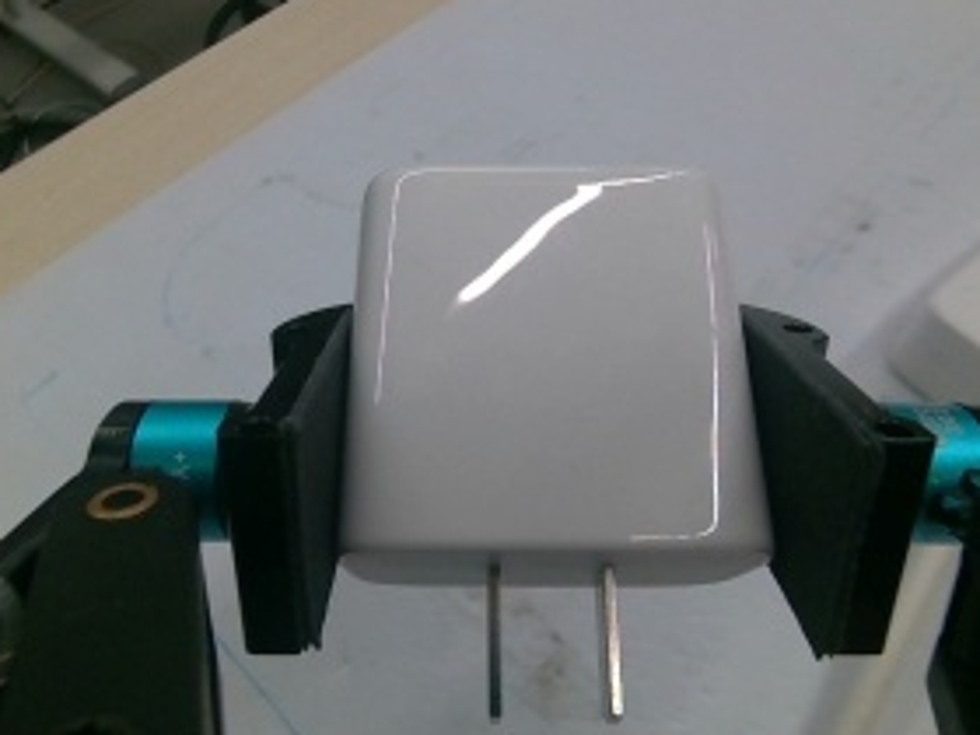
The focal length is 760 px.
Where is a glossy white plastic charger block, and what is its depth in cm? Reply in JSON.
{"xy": [551, 428], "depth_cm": 9.2}
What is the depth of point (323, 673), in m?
0.19
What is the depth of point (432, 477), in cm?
9.0
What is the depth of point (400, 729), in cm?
18.5
